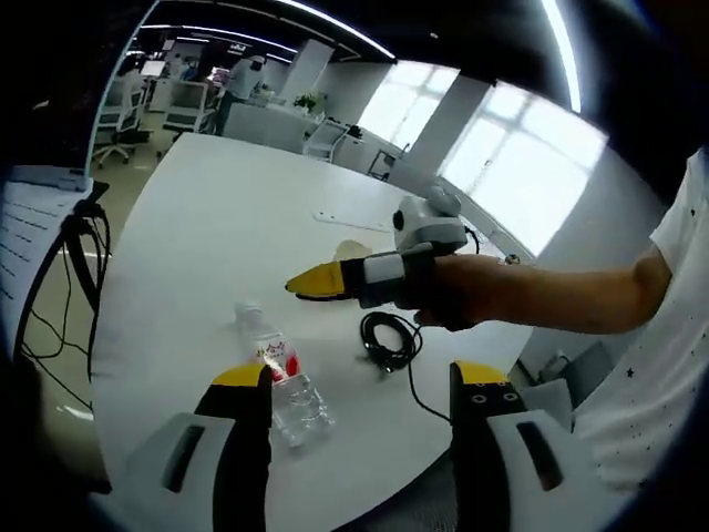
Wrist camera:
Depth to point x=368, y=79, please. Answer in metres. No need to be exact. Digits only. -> 4.0
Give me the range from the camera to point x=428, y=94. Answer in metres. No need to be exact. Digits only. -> 3.0
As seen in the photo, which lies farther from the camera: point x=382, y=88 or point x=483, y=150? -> point x=382, y=88
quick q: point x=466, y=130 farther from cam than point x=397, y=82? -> Nope
